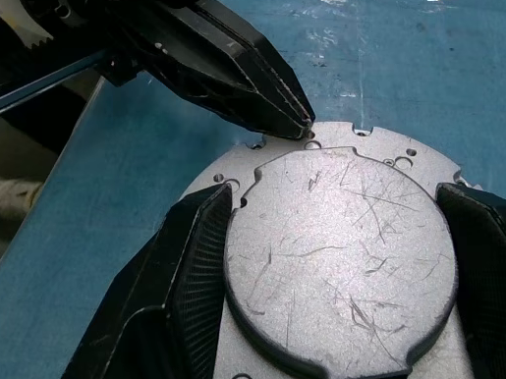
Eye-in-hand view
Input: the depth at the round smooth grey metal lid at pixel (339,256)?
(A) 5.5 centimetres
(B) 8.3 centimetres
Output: B
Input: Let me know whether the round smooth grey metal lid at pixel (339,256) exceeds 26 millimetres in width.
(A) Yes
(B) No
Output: A
